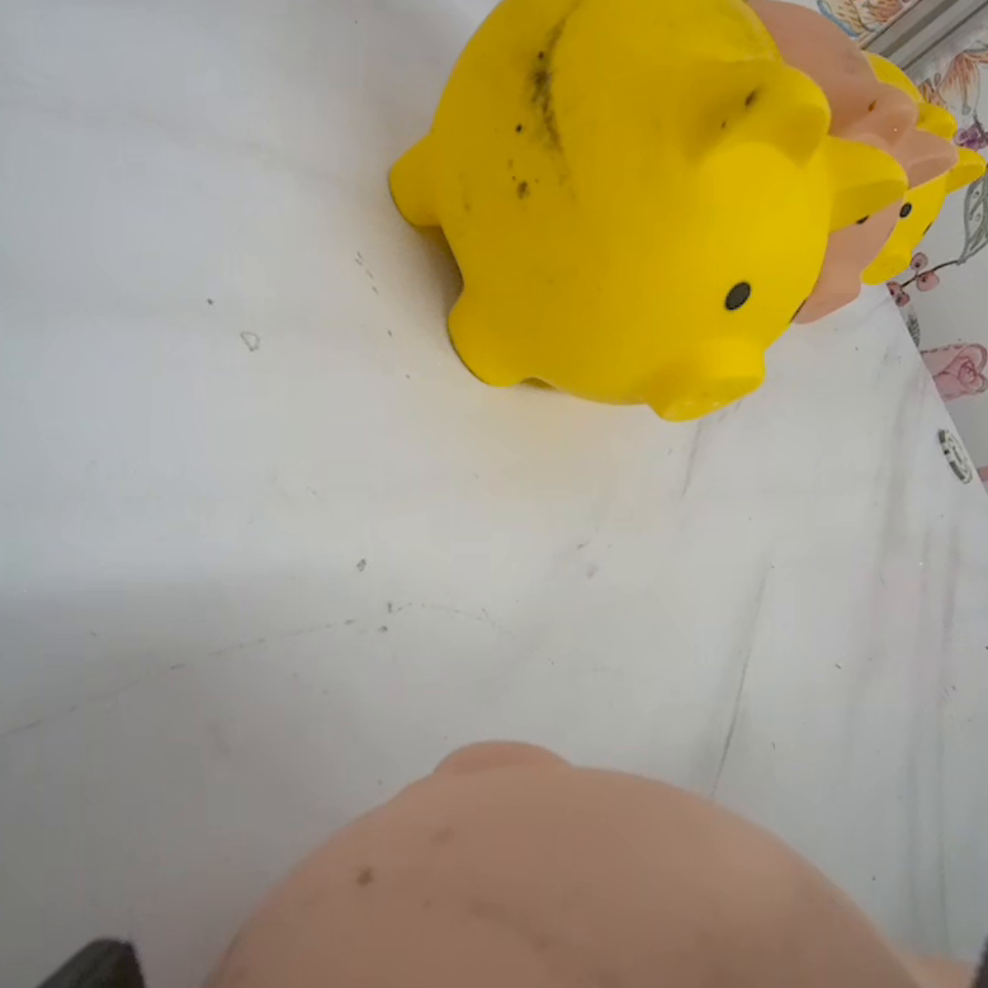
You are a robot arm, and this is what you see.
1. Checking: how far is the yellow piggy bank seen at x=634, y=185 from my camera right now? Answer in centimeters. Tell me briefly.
The camera sees the yellow piggy bank seen at x=634, y=185 at a depth of 19.0 centimeters.
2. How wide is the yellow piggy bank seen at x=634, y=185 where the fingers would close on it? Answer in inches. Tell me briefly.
The width of the yellow piggy bank seen at x=634, y=185 is 4.1 inches.
